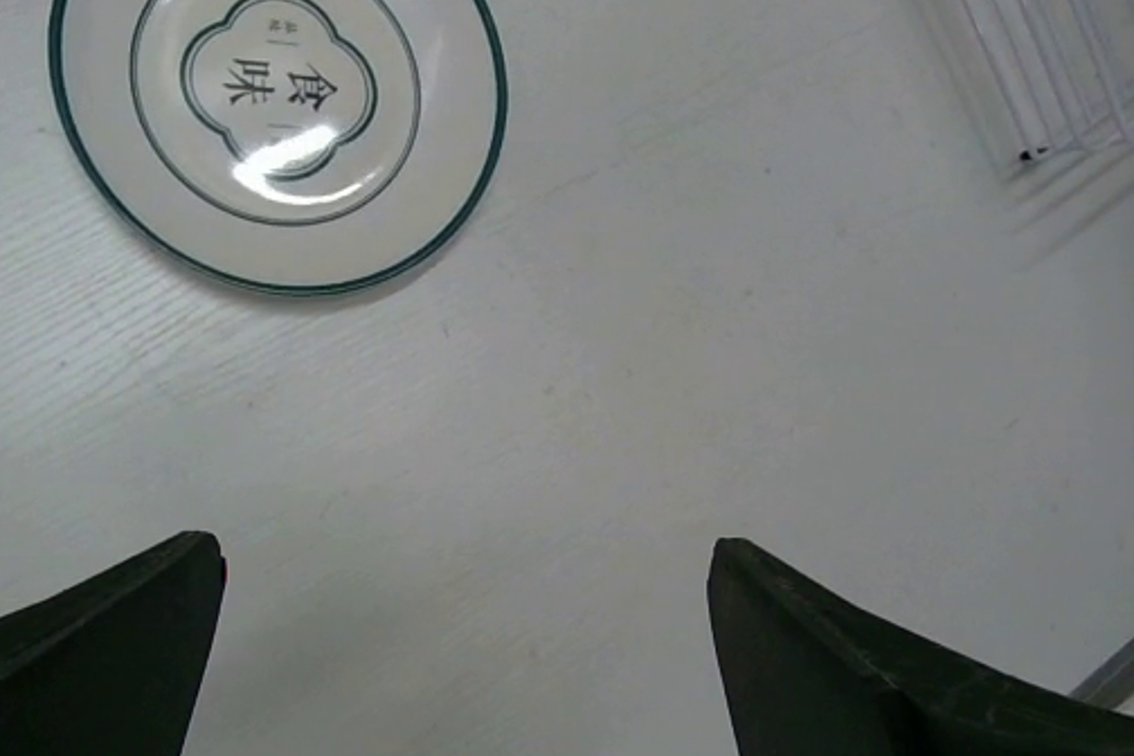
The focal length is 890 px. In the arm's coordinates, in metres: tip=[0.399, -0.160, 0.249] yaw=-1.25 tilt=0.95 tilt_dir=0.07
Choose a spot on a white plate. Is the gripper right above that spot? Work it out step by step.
White plate: at (280, 86)
Going straight down, the gripper lands at: (301, 510)
Offset right in the image ≈ -0.011 m
Offset up in the image ≈ 0.176 m
Image right, in the arm's axes = (cos(yaw), sin(yaw)) = (cos(-1.25), sin(-1.25)) = (0.315, -0.949)
Image up, in the arm's axes = (-sin(yaw), cos(yaw)) = (0.949, 0.315)
Move = offset right × image right + offset up × image up = -0.011 × (0.315, -0.949) + 0.176 × (0.949, 0.315) = (0.164, 0.066) m
Target = tip + move = (0.399, -0.160) + (0.164, 0.066) = (0.563, -0.094) m
Length of the move = √(0.164² + 0.066²) = 0.177 m
Lined up (within 0.02 m)? 0.177 ≥ 0.02, so no
